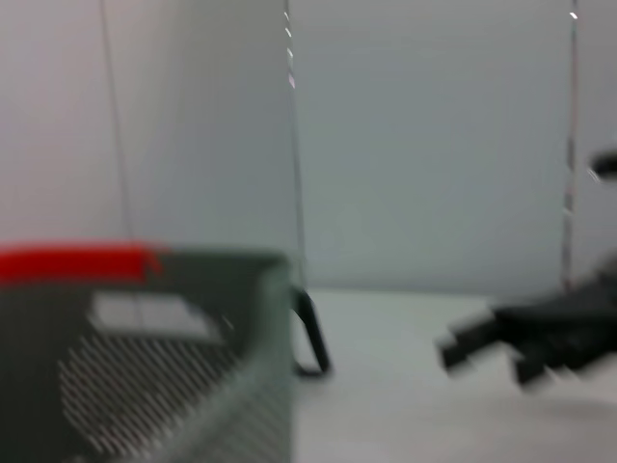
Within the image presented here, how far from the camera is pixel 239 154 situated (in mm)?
817

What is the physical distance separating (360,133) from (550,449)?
1.575 feet

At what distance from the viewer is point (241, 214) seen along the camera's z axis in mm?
813

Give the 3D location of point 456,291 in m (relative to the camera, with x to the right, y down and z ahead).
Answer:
(0.216, 0.079, 0.825)

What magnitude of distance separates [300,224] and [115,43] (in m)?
0.367

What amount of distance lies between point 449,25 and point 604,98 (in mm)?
209

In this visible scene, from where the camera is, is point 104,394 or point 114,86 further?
point 114,86

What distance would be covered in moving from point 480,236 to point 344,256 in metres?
0.190

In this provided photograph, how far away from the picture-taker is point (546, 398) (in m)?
0.509

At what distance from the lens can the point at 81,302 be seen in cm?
41.6

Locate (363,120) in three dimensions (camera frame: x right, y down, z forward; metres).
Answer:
(0.083, -0.156, 0.792)

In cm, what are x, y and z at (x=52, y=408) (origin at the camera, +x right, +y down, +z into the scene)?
(-18.4, 12.7, 43.6)

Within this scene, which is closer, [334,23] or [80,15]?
[80,15]

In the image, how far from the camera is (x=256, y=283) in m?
0.359

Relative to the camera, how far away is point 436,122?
77.1 centimetres

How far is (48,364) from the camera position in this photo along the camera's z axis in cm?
43.0

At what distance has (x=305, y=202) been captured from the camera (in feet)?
2.763

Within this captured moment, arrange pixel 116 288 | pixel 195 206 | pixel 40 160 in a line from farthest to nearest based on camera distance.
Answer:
pixel 195 206, pixel 40 160, pixel 116 288

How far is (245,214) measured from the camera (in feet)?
2.714

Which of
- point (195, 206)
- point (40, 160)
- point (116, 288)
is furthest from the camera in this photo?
point (195, 206)

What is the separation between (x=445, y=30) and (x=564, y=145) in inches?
8.16

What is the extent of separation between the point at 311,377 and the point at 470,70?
1.442 ft

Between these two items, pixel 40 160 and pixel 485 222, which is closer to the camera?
pixel 40 160
